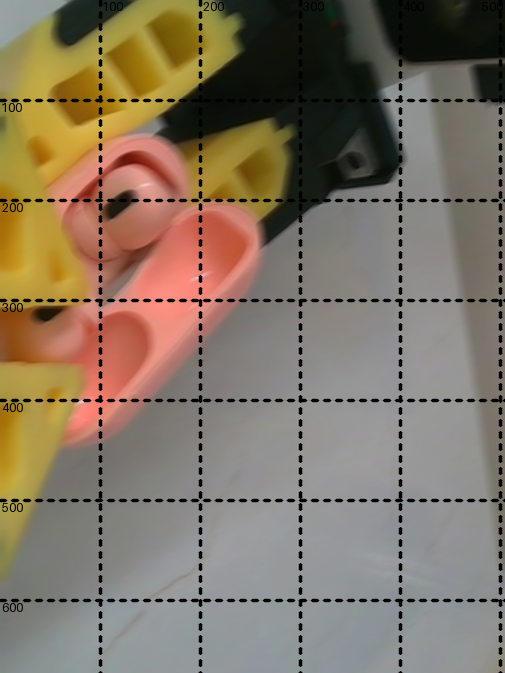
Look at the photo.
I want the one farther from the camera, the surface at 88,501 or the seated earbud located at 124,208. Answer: The surface at 88,501.
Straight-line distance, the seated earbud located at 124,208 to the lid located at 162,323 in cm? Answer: 2.2 cm.
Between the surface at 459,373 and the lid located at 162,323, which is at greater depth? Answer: The surface at 459,373.
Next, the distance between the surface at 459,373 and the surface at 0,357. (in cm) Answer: 53.6 cm.
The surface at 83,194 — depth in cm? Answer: 10.0 cm.
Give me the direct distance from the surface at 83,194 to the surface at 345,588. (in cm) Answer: 37.8 cm.
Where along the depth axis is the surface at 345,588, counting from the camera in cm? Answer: 39.5 cm.
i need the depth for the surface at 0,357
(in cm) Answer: 9.4 cm.
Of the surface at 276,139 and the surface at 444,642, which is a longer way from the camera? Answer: The surface at 444,642.
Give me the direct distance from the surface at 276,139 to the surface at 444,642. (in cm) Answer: 53.1 cm.
